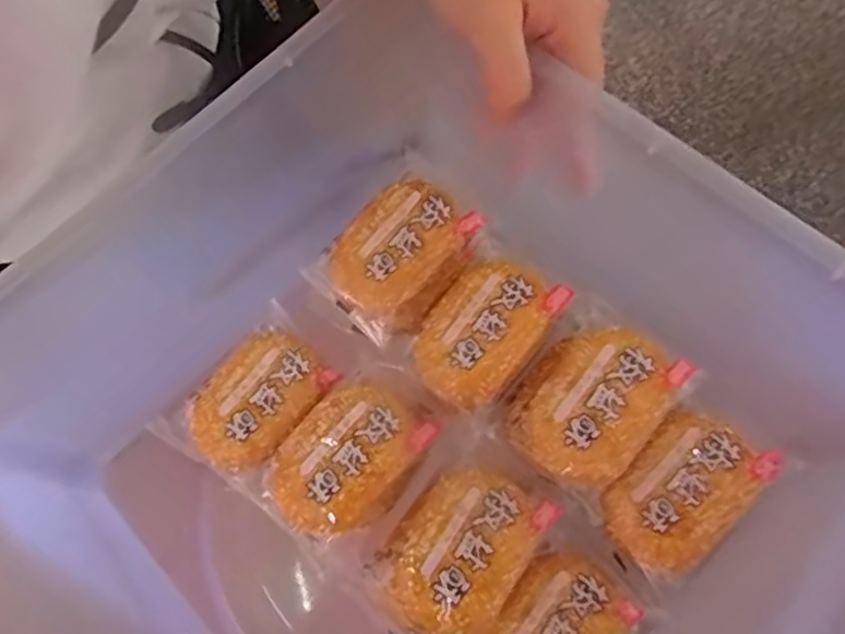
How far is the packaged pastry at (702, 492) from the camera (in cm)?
31.4
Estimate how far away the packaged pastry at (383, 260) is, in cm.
35.7
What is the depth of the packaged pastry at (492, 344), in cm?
33.4
